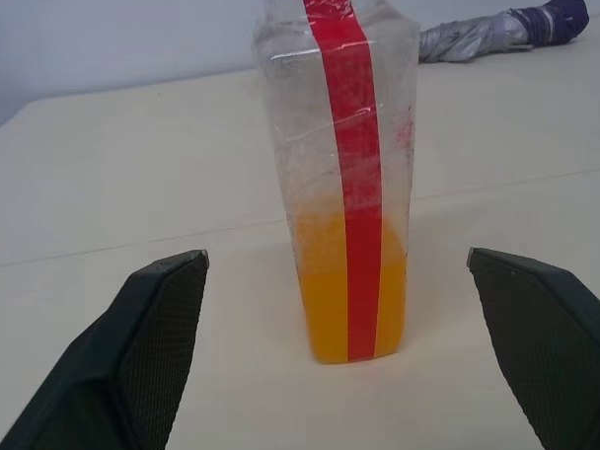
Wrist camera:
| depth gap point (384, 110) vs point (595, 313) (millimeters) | 52 |
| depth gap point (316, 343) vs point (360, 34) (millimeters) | 54 |
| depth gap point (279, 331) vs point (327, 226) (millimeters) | 47 |
